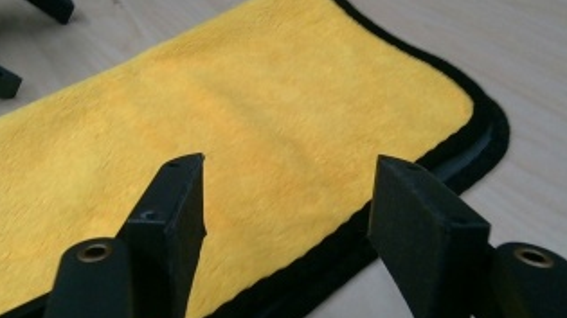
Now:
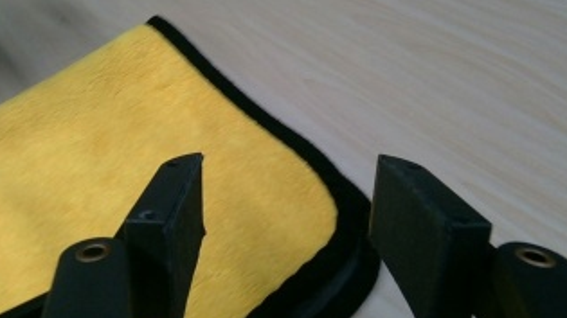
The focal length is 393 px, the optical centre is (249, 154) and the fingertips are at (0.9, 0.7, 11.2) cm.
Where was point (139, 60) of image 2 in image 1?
[296, 1]
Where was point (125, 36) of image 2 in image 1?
out of view
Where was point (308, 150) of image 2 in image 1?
[442, 65]
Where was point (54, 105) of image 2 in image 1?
[233, 30]
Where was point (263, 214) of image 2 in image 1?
[412, 104]
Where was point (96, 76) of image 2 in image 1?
[263, 11]
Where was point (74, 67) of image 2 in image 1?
[246, 4]
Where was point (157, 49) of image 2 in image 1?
out of view
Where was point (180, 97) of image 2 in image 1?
[331, 29]
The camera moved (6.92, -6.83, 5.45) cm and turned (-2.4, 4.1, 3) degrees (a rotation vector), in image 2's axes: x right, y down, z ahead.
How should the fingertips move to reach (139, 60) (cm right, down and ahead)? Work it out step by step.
Match in image 1: (296, 1)
Lens distortion: small
With the camera's turn undone = (296, 1) rotated by (2.4, -4.1, -3) degrees = (260, -19)
Disparity in x = 260 - 139 = 121 px
Pixels from centre = 260 - 249 = 11 px
Depth = (focal length × move right - pixels from centre × move ahead) / disparity = (393 × 6.92 - 11 × 5.45) / 121 = (2719.56 - 59.95) / 121 = 2659.61 / 121 = 22.0 cm
Right of the camera = (x - centre x) × depth / focal length = (139 - 249) × 22.0 / 393 = -6.2 cm
Down from the camera = (y - centre y) × depth / focal length = (60 - 154) × 22.0 / 393 = -5.3 cm
Offset = (right, down, depth) - fingertips = (-6.2, -5.3, 22.0) - (0.9, 0.7, 11.2) = (-7.1, -6.0, 10.8) cm
Between the fingers? no
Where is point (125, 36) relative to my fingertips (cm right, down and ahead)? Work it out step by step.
Match in image 1: out of view, so can't triangulate
Estimated depth ≈ 22.6 cm
Right of the camera = (x - centre x) × depth / focal length = (125 - 249) × 22.6 / 393 = -7.1 cm
Down from the camera = (y - centre y) × depth / focal length = (36 - 154) × 22.6 / 393 = -6.8 cm
Offset = (right, down, depth) - fingertips = (-7.1, -6.8, 22.6) - (0.9, 0.7, 11.2) = (-8.0, -7.5, 11.4) cm
Between the fingers? no
